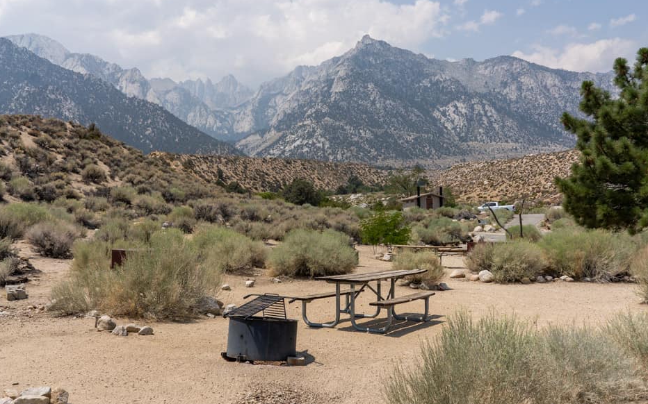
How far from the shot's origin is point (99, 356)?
6261 mm

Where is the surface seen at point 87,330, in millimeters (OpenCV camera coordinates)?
(-3321, 1807, 7499)

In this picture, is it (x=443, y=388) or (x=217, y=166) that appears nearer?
(x=443, y=388)

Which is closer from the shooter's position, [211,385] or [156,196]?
[211,385]

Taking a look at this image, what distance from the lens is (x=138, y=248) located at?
34.0 feet

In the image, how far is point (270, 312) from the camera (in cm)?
759

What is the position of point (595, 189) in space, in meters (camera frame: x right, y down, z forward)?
(7.13, -0.32, 13.94)

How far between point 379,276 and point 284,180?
2683 inches

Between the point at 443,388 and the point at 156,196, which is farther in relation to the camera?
the point at 156,196

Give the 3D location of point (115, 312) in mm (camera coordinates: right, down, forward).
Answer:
(-3286, 1736, 8427)

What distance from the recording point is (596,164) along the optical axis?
44.2 ft

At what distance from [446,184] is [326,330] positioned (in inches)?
2736

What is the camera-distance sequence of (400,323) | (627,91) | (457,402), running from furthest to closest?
(627,91), (400,323), (457,402)

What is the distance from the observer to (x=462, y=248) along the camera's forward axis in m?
20.4

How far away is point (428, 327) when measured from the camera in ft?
27.8

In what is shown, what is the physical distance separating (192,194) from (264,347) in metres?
27.9

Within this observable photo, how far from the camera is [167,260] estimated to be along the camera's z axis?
28.4ft

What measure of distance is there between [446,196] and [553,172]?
11866mm

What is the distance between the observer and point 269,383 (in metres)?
5.67

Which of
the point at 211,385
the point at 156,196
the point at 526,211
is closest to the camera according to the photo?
the point at 211,385

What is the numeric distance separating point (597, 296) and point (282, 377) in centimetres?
795

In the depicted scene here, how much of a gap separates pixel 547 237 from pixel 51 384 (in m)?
13.9

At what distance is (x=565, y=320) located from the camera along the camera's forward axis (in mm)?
8212
